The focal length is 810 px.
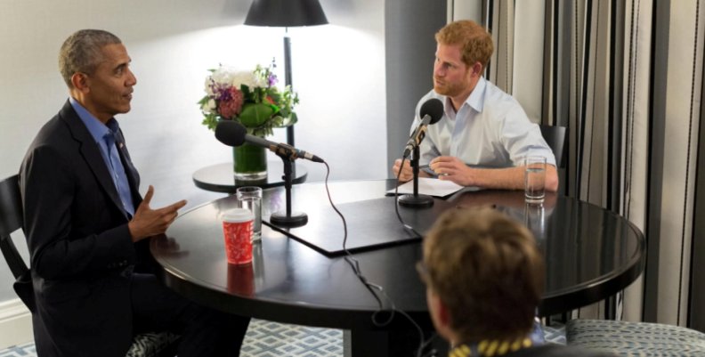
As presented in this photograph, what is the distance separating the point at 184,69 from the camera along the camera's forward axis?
357 cm

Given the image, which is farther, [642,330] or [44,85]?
[44,85]

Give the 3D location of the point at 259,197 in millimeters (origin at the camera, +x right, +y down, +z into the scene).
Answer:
(-246, 49, 2137)

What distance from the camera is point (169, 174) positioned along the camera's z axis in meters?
3.59

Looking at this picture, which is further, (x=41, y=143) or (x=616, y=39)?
(x=616, y=39)

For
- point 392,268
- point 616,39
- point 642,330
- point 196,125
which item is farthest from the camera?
point 196,125

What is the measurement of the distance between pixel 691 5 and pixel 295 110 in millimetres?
1959

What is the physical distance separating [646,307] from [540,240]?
1.32 meters

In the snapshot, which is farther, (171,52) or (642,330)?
(171,52)

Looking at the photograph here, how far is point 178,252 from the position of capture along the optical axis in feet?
6.64

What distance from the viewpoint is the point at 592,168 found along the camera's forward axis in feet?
10.3

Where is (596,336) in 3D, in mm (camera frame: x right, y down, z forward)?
(656, 423, 2170)

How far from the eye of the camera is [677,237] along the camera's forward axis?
2.85 meters

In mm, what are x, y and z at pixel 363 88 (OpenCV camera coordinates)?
(52, -421, 3779)

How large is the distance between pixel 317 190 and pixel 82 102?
79 centimetres

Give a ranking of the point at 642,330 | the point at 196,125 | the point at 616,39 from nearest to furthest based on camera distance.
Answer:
1. the point at 642,330
2. the point at 616,39
3. the point at 196,125

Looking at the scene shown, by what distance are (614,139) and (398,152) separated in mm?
1101

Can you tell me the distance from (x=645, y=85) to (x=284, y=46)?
5.53 ft

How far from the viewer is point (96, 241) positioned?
6.86 feet

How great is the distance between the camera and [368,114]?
378 cm

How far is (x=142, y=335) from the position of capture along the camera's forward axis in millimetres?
2164

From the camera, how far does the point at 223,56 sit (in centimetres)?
373

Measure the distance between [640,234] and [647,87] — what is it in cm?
92
